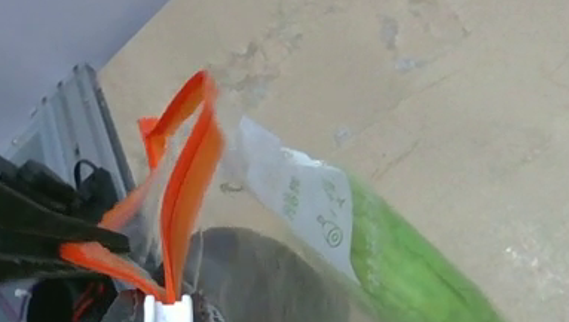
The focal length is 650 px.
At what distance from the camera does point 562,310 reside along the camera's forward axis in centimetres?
35.6

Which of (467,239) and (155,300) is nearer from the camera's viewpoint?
(155,300)

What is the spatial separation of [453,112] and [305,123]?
119 millimetres

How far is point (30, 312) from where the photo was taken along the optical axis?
1.885ft

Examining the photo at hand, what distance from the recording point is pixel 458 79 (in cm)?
46.1

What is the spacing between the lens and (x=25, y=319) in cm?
58.0

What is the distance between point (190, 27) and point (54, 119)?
8.20 inches

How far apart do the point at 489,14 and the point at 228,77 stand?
0.776 feet

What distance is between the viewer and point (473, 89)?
0.45 metres

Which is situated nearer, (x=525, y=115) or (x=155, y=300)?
(x=155, y=300)

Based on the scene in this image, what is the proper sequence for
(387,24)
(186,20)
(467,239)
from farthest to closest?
(186,20) → (387,24) → (467,239)

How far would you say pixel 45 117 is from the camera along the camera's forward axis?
0.76 m

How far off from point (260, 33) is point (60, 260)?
44.2 cm

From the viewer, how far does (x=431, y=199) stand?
0.43 metres

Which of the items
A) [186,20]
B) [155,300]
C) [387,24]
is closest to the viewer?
[155,300]

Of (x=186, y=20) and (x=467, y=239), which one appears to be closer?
(x=467, y=239)

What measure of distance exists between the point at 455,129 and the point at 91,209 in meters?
0.34

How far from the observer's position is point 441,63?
1.558ft

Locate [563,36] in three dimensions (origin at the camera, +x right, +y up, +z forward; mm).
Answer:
(172, 78, 432)

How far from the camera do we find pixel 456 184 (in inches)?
16.67

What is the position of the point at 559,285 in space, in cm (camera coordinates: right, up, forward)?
(14.1, -6.5, 36.3)

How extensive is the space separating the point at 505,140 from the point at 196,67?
32.4 cm

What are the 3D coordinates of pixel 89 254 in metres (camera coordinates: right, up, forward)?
(-0.060, -0.029, 0.193)
